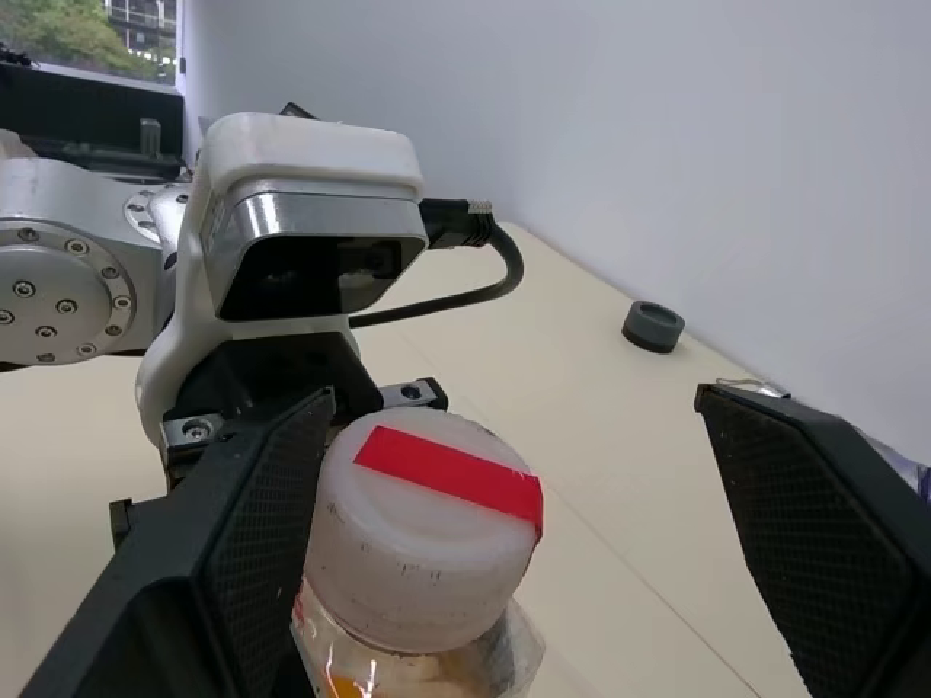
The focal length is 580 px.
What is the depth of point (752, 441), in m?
0.085
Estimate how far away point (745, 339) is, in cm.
66.8
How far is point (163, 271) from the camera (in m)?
0.191
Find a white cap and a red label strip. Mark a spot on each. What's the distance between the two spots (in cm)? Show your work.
White cap: pixel (415, 566), depth ≈ 9.4 cm
Red label strip: pixel (405, 457), depth ≈ 10.9 cm
Offset in the image plane ≈ 1.5 cm
Depth offset = 10.9 − 9.4 = 1.5 cm
Total distance = √(offset in the image plane² + depth offset²) = √(1.5² + 1.5²) = 2.1 cm
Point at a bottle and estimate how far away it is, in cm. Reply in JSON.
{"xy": [428, 527], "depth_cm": 9.8}
